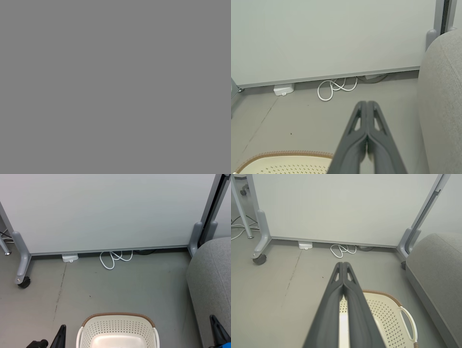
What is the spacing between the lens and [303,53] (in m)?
0.830

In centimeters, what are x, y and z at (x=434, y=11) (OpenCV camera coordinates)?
(32.3, -27.9, 65.9)

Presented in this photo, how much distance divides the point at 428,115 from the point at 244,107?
0.878 m

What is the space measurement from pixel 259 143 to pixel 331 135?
0.937 feet

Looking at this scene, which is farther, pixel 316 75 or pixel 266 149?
pixel 316 75

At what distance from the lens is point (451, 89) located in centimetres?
30.3

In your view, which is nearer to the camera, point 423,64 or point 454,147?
point 454,147

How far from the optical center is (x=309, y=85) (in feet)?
3.253

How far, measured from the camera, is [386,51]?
0.778m

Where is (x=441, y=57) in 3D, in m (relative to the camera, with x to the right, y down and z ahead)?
(0.204, -0.064, 0.380)

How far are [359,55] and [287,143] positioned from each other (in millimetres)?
454

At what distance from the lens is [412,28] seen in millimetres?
707

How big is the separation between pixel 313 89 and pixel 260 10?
1.305ft

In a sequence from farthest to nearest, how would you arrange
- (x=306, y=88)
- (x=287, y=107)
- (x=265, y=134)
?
(x=306, y=88)
(x=287, y=107)
(x=265, y=134)

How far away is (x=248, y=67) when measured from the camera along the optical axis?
0.905m

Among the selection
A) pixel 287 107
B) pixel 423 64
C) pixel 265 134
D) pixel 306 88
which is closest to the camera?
pixel 423 64

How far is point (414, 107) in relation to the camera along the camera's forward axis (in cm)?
72.1

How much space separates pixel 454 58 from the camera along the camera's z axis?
1.127 ft

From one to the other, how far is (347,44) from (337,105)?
26.3cm

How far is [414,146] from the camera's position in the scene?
586 mm

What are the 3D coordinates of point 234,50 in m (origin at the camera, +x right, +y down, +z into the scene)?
(-0.485, -0.156, 0.857)

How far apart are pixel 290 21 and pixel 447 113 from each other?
0.665m

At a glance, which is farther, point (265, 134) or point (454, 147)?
point (265, 134)
